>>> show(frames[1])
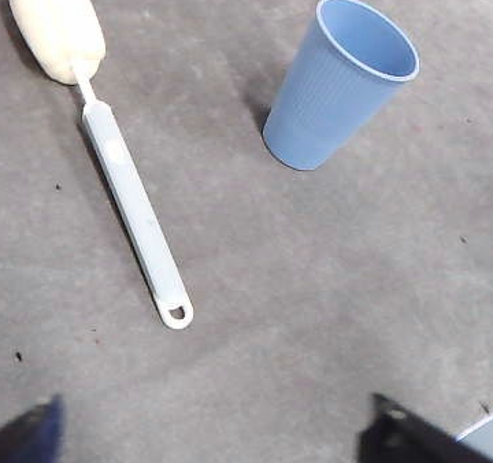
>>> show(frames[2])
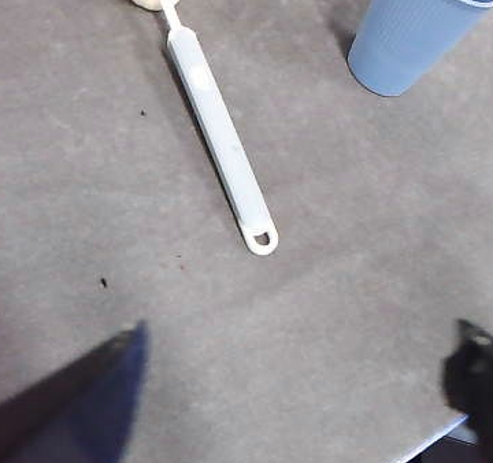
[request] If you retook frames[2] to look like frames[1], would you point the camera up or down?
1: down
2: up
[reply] 2
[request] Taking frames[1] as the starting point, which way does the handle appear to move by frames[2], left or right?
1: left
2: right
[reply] 2
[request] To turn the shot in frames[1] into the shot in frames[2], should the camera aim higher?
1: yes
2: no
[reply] 2
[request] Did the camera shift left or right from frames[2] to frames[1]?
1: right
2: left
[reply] 1
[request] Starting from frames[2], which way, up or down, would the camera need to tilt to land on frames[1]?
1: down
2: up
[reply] 2
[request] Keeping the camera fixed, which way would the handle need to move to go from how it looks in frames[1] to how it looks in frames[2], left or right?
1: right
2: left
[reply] 1
